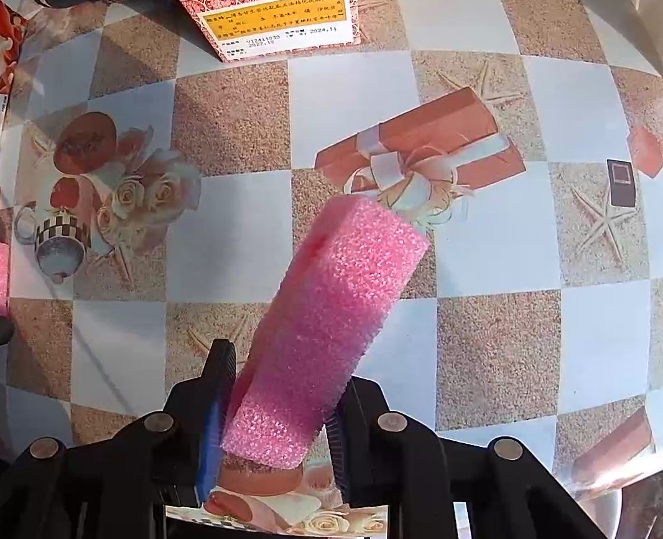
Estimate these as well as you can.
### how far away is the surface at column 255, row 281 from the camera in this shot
17.7 cm

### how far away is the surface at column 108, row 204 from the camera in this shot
18.5 cm

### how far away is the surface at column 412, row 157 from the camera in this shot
17.4 cm

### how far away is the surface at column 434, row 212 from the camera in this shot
17.2 cm

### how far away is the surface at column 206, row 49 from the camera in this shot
18.5 cm

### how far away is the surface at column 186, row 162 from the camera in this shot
18.3 cm

